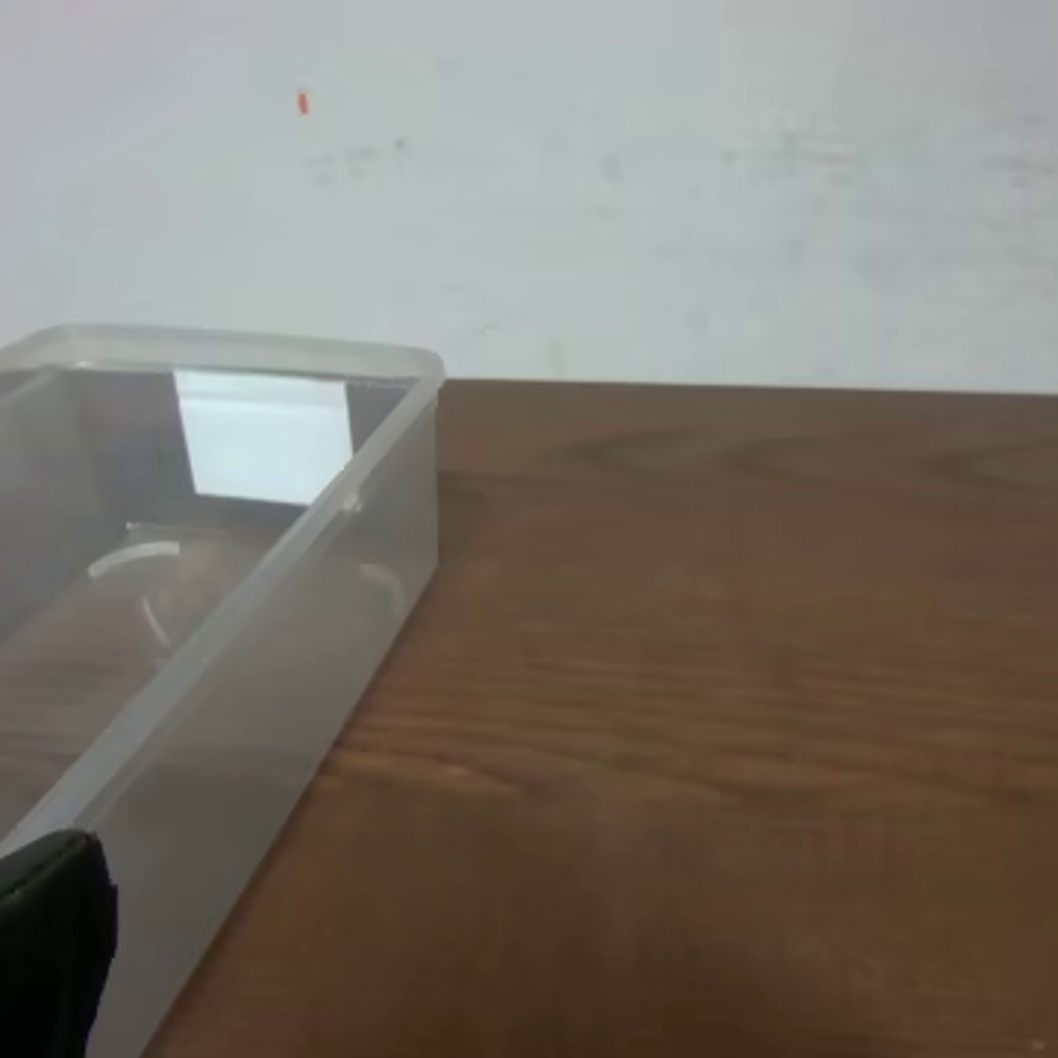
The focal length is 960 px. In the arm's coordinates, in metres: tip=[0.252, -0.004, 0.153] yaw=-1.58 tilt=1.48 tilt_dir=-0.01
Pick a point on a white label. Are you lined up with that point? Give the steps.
White label: pixel (260, 436)
Spot straight below the gripper: below the picture
Offset right in the picture ≈ -0.164 m
Offset up in the picture ≈ 0.318 m
Picture right, in the arm's axes = (cos(yaw), sin(yaw)) = (cos(-1.58), sin(-1.58)) = (-0.009, -1.000)
Picture up, in the arm's axes = (-sin(yaw), cos(yaw)) = (1.000, -0.009)
Move = offset right * picture right + offset up * picture up = -0.164 * (-0.009, -1.000) + 0.318 * (1.000, -0.009) = (0.319, 0.161) m
Goal = tip + move = (0.252, -0.004) + (0.319, 0.161) = (0.571, 0.157) m
Distance to move = sqrt(0.319^2 + 0.161^2) = 0.357 m
Lined up (within 0.02 m)? 0.357 >= 0.02, so no
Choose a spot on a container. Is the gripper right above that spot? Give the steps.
Container: pixel (69, 636)
Spot straight below the gripper: below the picture
Offset right in the picture ≈ -0.225 m
Offset up in the picture ≈ 0.240 m
Picture right, in the arm's axes = (cos(yaw), sin(yaw)) = (cos(-1.58), sin(-1.58)) = (-0.009, -1.000)
Picture up, in the arm's axes = (-sin(yaw), cos(yaw)) = (1.000, -0.009)
Move = offset right * picture right + offset up * picture up = -0.225 * (-0.009, -1.000) + 0.240 * (1.000, -0.009) = (0.242, 0.223) m
Goal = tip + move = (0.252, -0.004) + (0.242, 0.223) = (0.494, 0.219) m
Distance to move = sqrt(0.242^2 + 0.223^2) = 0.329 m
Lined up (within 0.02 m)? 0.329 >= 0.02, so no
